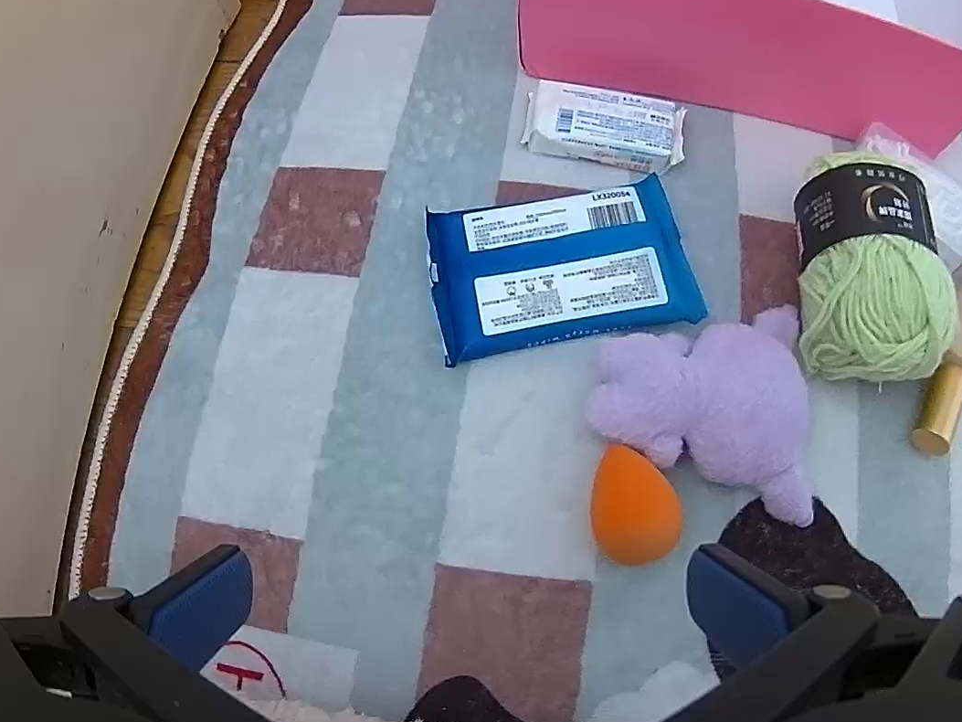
From the viewpoint of someone facing the lens, which side is the purple plush @ (713, 406) on when compared to the blue wipes pack @ (562, 269), left or right? Return JSON. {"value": "left"}
Rotate the picture so its right edge becomes the top. Is the blue wipes pack @ (562, 269) now below or above the purple plush @ (713, 406)? Return JSON. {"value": "below"}
